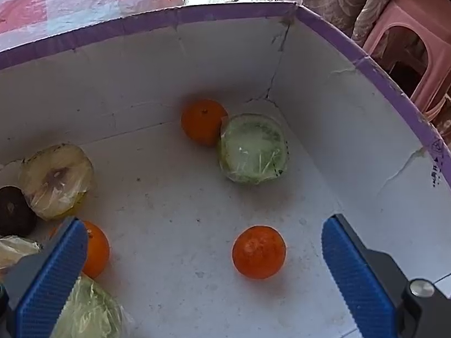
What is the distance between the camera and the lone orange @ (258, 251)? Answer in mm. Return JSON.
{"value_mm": 216}

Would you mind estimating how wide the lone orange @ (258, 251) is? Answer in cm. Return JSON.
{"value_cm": 3.8}

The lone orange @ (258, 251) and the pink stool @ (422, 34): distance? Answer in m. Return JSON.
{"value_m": 0.921}

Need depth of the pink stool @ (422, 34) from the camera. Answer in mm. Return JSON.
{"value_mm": 815}

